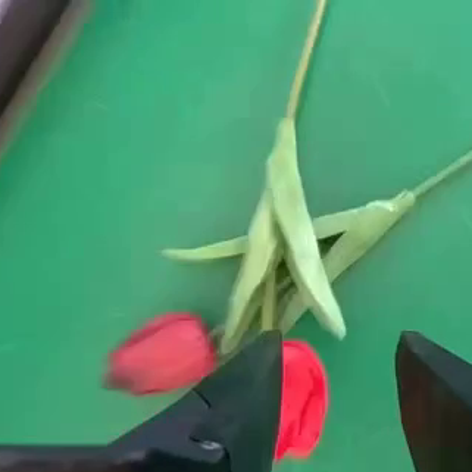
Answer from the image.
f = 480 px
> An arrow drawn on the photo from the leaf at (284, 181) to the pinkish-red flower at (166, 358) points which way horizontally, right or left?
Left
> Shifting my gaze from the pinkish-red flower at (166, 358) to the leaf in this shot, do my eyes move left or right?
Right
